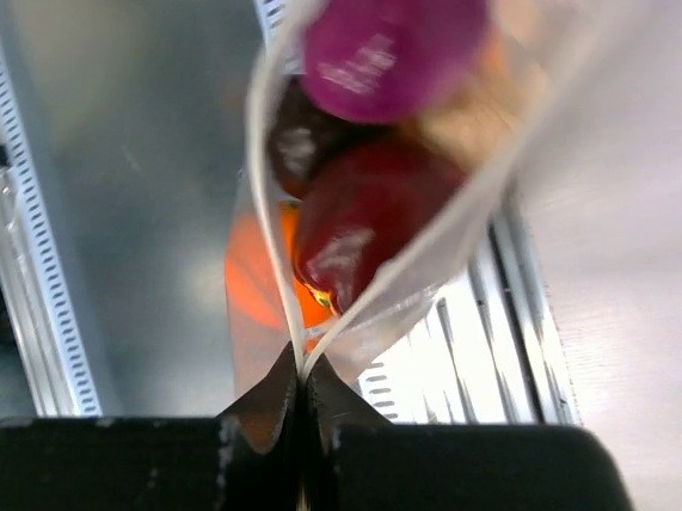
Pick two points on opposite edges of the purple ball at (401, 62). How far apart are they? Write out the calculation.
Actual span: about 8.1 cm
Edges: (302, 62), (471, 62)
Span in the image = 471 - 302 = 169 px
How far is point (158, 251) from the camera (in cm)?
48.8
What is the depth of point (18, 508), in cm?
3.6
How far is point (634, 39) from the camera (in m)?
0.29
